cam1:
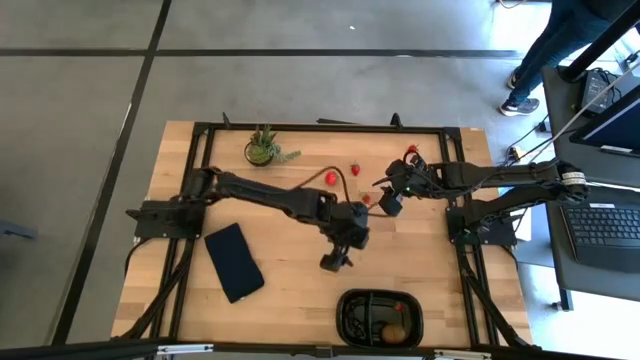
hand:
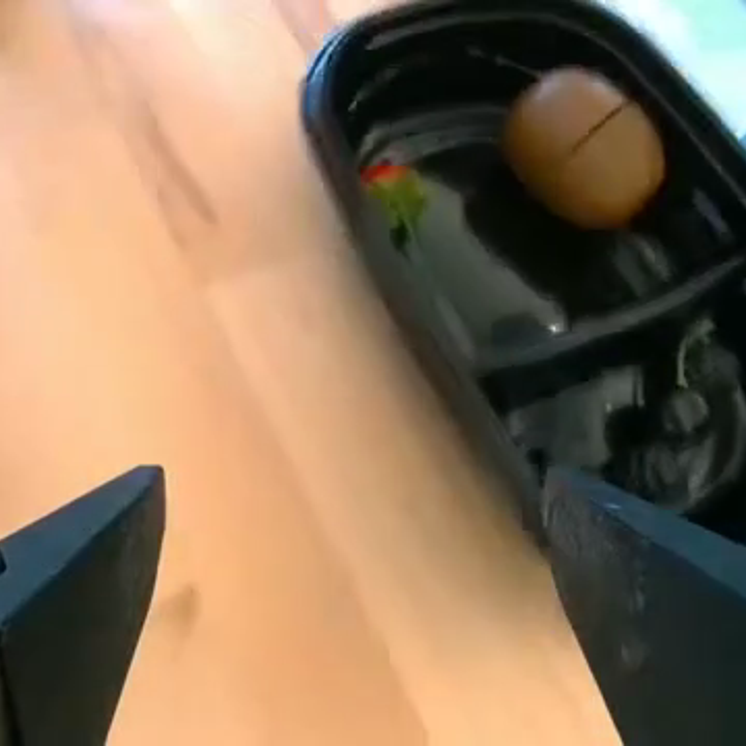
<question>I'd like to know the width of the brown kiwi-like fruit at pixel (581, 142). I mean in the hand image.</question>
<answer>~65 millimetres</answer>
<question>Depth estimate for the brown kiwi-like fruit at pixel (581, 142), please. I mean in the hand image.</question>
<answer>~251 millimetres</answer>
